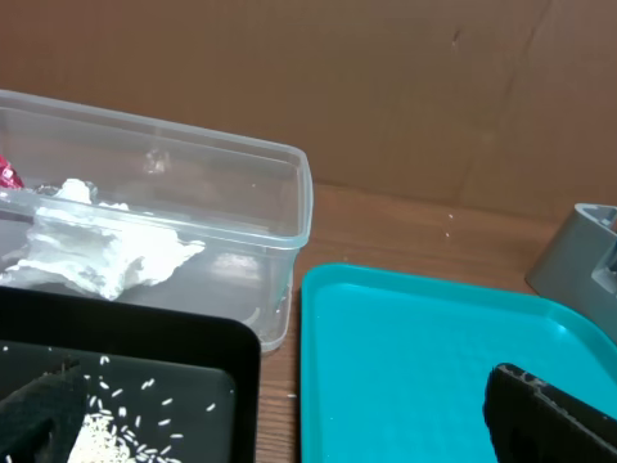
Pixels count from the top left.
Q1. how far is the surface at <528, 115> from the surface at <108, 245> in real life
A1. About 576 mm.

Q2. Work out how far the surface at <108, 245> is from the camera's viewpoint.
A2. About 283 mm.

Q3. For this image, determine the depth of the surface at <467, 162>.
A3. About 630 mm.

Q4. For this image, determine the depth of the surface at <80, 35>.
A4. About 502 mm.

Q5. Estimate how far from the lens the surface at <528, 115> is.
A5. About 600 mm.

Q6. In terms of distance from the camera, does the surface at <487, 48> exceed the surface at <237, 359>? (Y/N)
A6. Y.

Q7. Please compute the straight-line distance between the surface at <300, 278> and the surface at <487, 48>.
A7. About 396 mm.

